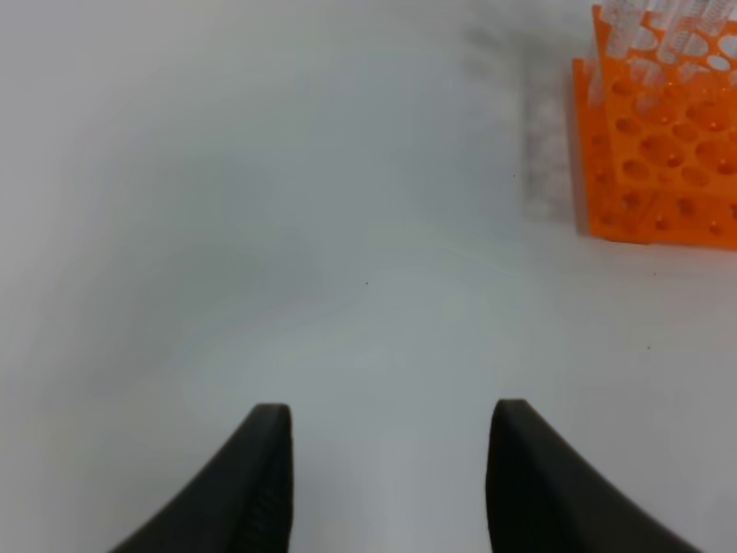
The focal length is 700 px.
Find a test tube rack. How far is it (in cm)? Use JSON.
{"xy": [656, 141], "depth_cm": 44.3}
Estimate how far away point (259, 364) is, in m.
0.398
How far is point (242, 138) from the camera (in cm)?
48.6
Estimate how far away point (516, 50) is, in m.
0.557
